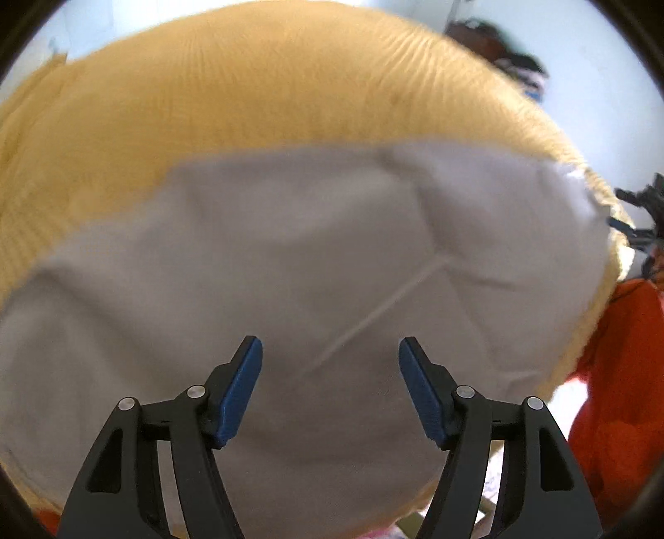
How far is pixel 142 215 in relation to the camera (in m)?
0.172

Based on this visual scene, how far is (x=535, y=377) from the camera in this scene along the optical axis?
5.85 inches

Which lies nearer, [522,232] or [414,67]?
[522,232]

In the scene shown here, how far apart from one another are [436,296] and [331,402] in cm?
10.2

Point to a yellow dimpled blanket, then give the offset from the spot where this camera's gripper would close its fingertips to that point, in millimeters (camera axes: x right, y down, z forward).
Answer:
(249, 91), offset (-99, -270, 124)

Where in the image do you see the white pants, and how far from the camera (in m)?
(291, 270), 0.174 m

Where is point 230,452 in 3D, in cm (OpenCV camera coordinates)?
(-6.1, 11.0, 12.6)

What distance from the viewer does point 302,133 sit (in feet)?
0.729

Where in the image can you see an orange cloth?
(622, 394)

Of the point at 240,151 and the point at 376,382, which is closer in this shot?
the point at 376,382

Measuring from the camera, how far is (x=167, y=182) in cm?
18.3

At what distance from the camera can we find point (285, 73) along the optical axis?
0.920 ft

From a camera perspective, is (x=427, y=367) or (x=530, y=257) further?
(x=530, y=257)

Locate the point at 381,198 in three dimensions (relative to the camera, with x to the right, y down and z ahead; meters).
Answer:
(0.045, -0.066, 0.205)

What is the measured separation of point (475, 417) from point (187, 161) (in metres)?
0.263

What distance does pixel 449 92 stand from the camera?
31.5 cm

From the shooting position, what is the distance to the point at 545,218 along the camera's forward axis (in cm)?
21.5

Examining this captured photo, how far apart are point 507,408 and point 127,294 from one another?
0.236m

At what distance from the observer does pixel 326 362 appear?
0.153m

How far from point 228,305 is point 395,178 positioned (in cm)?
17.4
